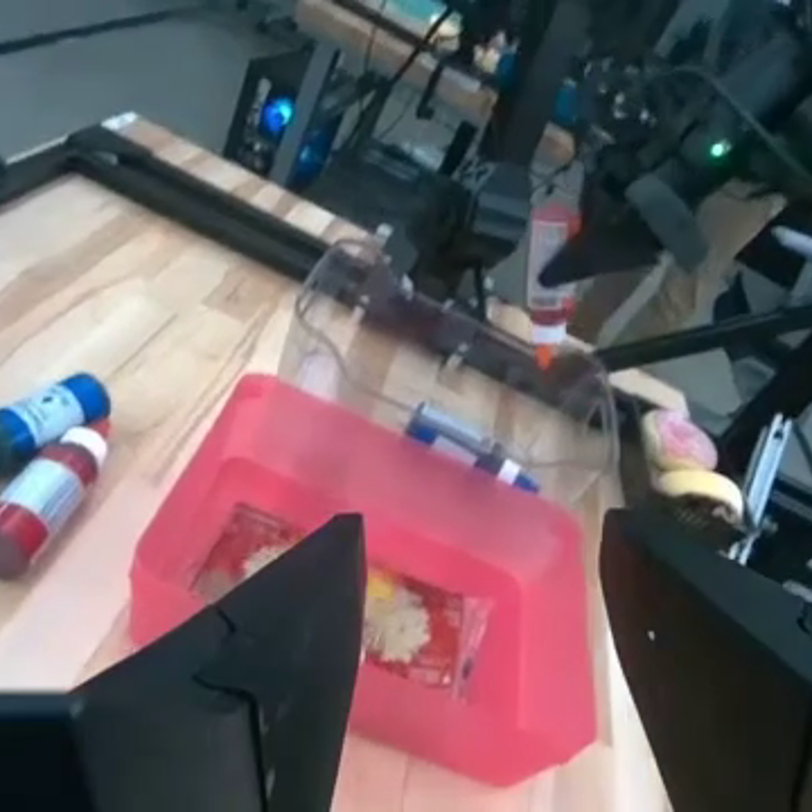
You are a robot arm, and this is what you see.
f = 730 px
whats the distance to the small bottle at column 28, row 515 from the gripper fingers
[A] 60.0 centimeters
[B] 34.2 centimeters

B

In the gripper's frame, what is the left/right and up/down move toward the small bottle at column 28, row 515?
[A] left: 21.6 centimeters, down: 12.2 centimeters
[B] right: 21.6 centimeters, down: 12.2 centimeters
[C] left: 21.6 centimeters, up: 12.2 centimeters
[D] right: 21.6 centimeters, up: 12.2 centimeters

A

